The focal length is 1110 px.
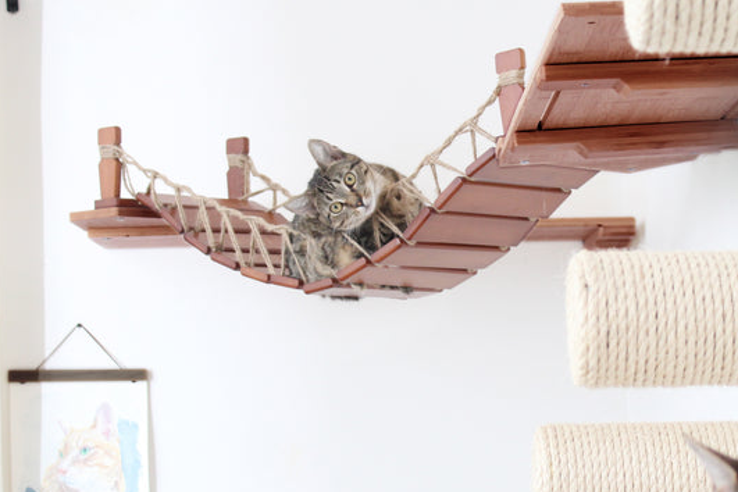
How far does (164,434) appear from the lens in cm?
226

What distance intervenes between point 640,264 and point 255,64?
1538 millimetres

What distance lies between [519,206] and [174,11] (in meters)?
1.09

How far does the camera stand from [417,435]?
7.39 feet

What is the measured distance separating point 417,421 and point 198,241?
67 centimetres

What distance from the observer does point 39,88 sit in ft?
7.67

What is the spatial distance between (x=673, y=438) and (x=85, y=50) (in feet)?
5.16

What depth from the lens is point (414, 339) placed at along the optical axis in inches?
89.4

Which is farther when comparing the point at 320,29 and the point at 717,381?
the point at 320,29

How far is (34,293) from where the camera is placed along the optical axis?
2298mm

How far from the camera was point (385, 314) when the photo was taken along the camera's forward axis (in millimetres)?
2283

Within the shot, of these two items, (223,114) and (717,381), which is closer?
(717,381)

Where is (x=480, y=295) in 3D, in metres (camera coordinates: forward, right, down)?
(2.28, 0.23, 0.10)

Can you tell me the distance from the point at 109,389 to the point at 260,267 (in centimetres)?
52

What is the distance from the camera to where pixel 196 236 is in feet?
6.04

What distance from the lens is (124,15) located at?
2.34 m

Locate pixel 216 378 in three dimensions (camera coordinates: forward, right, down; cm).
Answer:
(227, -31, 27)

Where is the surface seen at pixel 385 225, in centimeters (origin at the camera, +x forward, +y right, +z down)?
(178, 3, -3)

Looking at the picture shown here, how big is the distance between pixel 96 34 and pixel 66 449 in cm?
84

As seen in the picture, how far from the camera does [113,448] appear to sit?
7.37 ft

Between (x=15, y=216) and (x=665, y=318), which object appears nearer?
(x=665, y=318)
